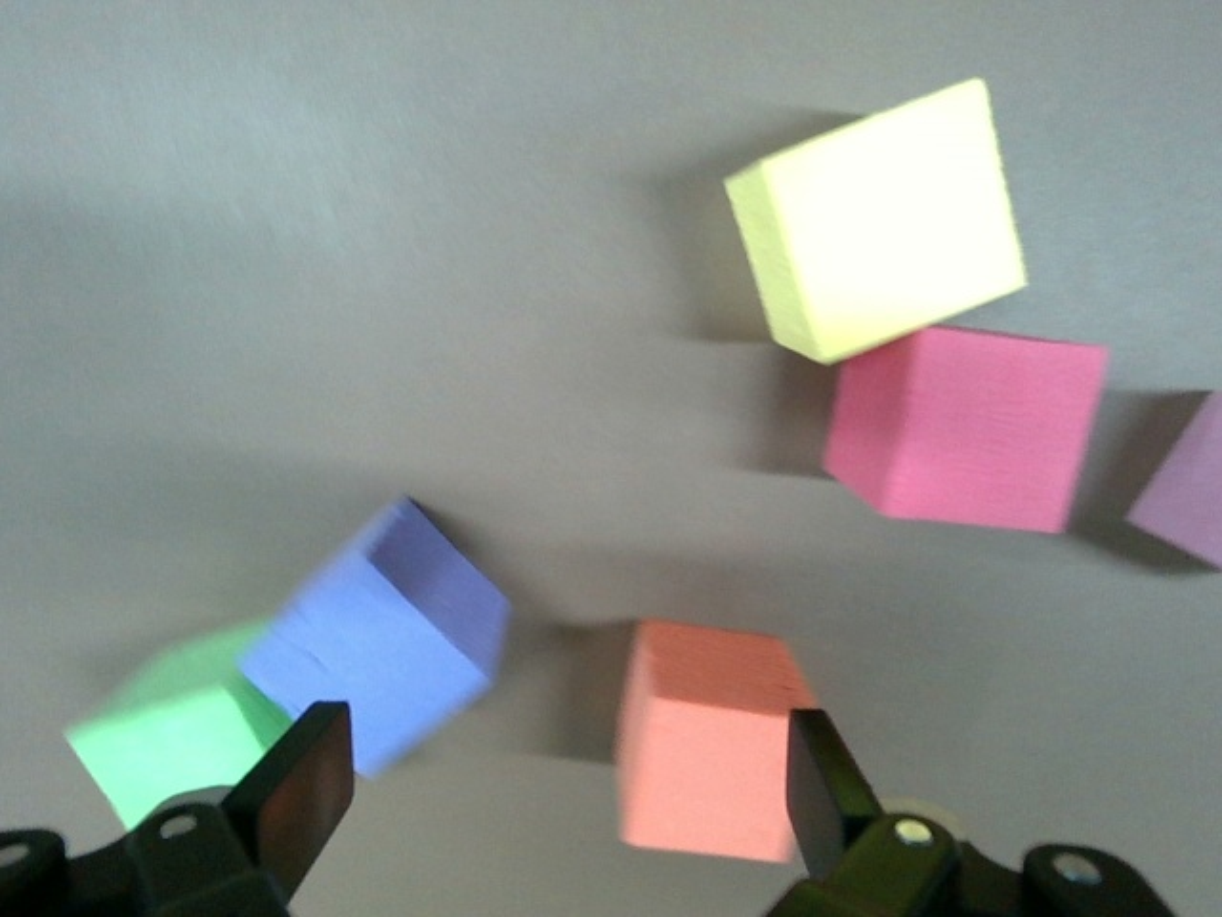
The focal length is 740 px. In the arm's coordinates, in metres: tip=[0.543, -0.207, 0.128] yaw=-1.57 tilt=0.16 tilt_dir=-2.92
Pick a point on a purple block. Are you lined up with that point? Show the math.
Purple block: at (1177, 507)
Spot straight below the gripper: (578, 541)
Offset right in the image ≈ 0.230 m
Offset up in the image ≈ 0.012 m
Image right, in the arm's axes = (cos(yaw), sin(yaw)) = (cos(-1.57), sin(-1.57)) = (0.001, -1.000)
Image up, in the arm's axes = (-sin(yaw), cos(yaw)) = (1.000, 0.001)
Move = offset right × image right + offset up × image up = 0.230 × (0.001, -1.000) + 0.012 × (1.000, 0.001) = (0.012, -0.230) m
Target = tip + move = (0.543, -0.207) + (0.012, -0.230) = (0.555, -0.437) m
Distance to move = √(0.012² + (-0.230)²) = 0.230 m
Lined up (within 0.02 m)? 0.230 ≥ 0.02, so no
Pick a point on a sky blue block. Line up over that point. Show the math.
Sky blue block: at (392, 631)
Spot straight below the gripper: (578, 541)
Offset right in the image ≈ -0.059 m
Offset up in the image ≈ -0.008 m
Image right, in the arm's axes = (cos(yaw), sin(yaw)) = (cos(-1.57), sin(-1.57)) = (0.001, -1.000)
Image up, in the arm's axes = (-sin(yaw), cos(yaw)) = (1.000, 0.001)
Move = offset right × image right + offset up × image up = -0.059 × (0.001, -1.000) + (-0.008) × (1.000, 0.001) = (-0.008, 0.059) m
Target = tip + move = (0.543, -0.207) + (-0.008, 0.059) = (0.535, -0.148) m
Distance to move = √((-0.008)² + 0.059²) = 0.060 m
Lined up before moving (within 0.02 m)? 0.060 ≥ 0.02, so no
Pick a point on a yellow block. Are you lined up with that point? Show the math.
Yellow block: at (875, 224)
Spot straight below the gripper: (578, 541)
Offset right in the image ≈ 0.089 m
Offset up in the image ≈ 0.114 m
Image right, in the arm's axes = (cos(yaw), sin(yaw)) = (cos(-1.57), sin(-1.57)) = (0.001, -1.000)
Image up, in the arm's axes = (-sin(yaw), cos(yaw)) = (1.000, 0.001)
Move = offset right × image right + offset up × image up = 0.089 × (0.001, -1.000) + 0.114 × (1.000, 0.001) = (0.114, -0.089) m
Target = tip + move = (0.543, -0.207) + (0.114, -0.089) = (0.657, -0.296) m
Distance to move = √(0.114² + (-0.089)²) = 0.145 m
Lined up (within 0.02 m)? 0.145 ≥ 0.02, so no
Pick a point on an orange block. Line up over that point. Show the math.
Orange block: at (711, 696)
Spot straight below the gripper: (578, 541)
Offset right in the image ≈ 0.046 m
Offset up in the image ≈ -0.041 m
Image right, in the arm's axes = (cos(yaw), sin(yaw)) = (cos(-1.57), sin(-1.57)) = (0.001, -1.000)
Image up, in the arm's axes = (-sin(yaw), cos(yaw)) = (1.000, 0.001)
Move = offset right × image right + offset up × image up = 0.046 × (0.001, -1.000) + (-0.041) × (1.000, 0.001) = (-0.041, -0.046) m
Target = tip + move = (0.543, -0.207) + (-0.041, -0.046) = (0.502, -0.253) m
Distance to move = √((-0.041)² + (-0.046)²) = 0.062 m
Lined up before moving (within 0.02 m)? 0.062 ≥ 0.02, so no
